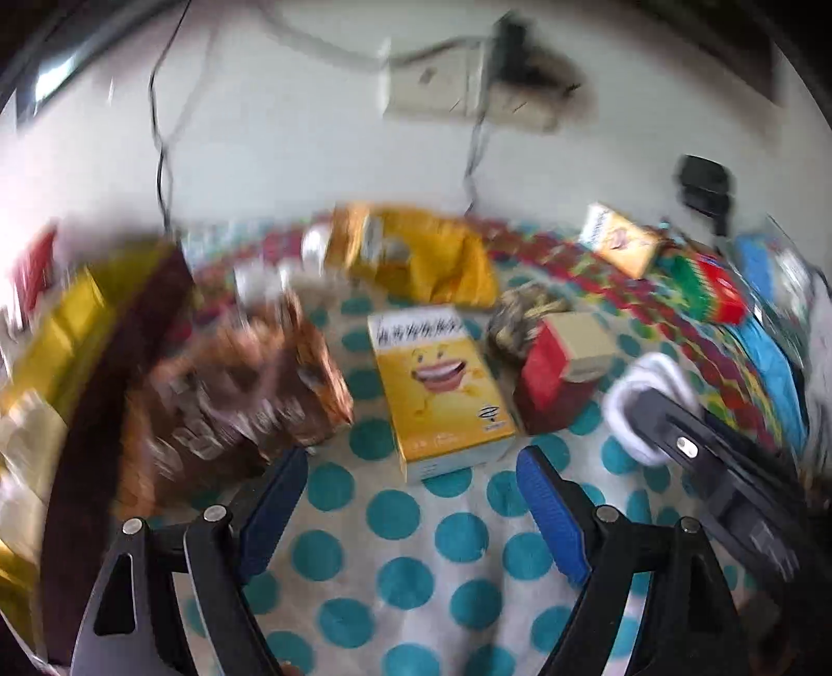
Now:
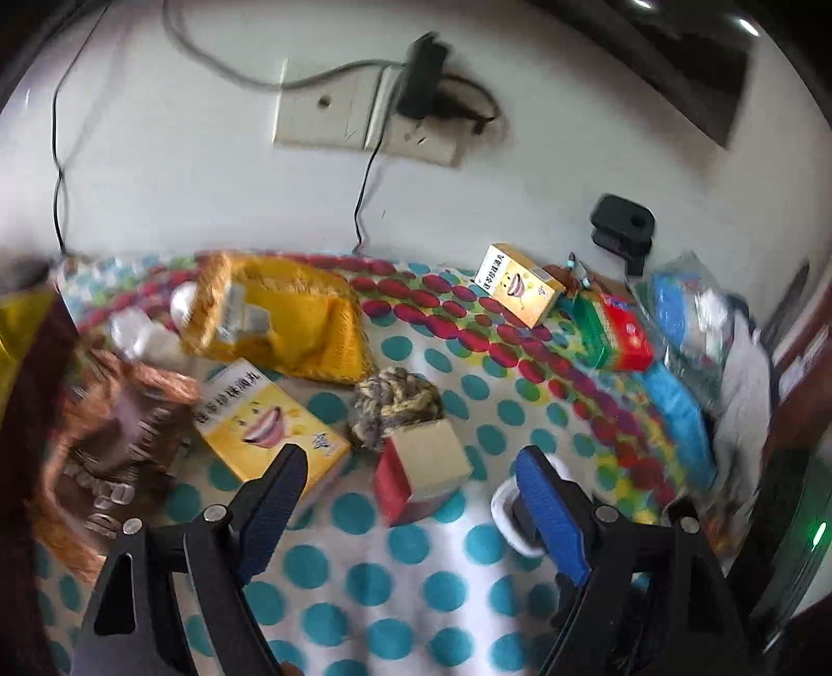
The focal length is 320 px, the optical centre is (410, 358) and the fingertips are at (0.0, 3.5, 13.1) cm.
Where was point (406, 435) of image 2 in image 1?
[557, 317]
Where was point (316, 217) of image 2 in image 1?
[427, 183]
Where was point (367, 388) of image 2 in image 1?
[511, 295]
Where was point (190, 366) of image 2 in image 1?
[331, 287]
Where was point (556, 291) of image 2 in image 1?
[656, 243]
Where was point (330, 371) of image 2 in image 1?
[467, 296]
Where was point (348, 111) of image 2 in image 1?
[448, 84]
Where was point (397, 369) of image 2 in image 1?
[533, 284]
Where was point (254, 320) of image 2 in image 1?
[394, 248]
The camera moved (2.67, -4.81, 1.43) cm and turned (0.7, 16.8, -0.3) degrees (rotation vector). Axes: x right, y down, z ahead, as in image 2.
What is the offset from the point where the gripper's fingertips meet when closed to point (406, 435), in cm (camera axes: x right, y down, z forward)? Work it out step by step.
Match in image 1: (557, 317)
Lens distortion: small
Without the rotation = (557, 317) rotated by (-0.7, -16.8, 0.3) degrees = (454, 325)
Parallax in y = 325 - 435 = -110 px
Pixels from centre = 325 - 358 = -33 px
Depth = (focal length * move down - pixels from centre * move ahead) / parallax = (320 * (-4.81) - (-33) * 1.43) / (-110) = (-1539.2 - (-47.19)) / (-110) = -1492.01 / (-110) = 13.6 cm
Right of the camera = (x - centre x) * depth / focal length = (406 - 410) * 13.6 / 320 = -0.2 cm
Down from the camera = (y - centre y) * depth / focal length = (435 - 358) * 13.6 / 320 = 3.3 cm
Offset = (right, down, depth) - fingertips = (-0.2, 3.3, 13.6) - (0.0, 3.5, 13.1) = (-0.2, -0.2, 0.5) cm
Between the fingers? yes
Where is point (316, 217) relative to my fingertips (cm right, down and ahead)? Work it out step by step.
Match in image 1: (427, 183)
Lens distortion: too large to triangulate
Estimated depth ~ 28.9 cm
Right of the camera ~ -9.4 cm
Down from the camera ~ -14.2 cm
Offset = (right, down, depth) - fingertips = (-9.4, -14.2, 28.9) - (0.0, 3.5, 13.1) = (-9.4, -17.7, 15.8) cm
Between the fingers? no
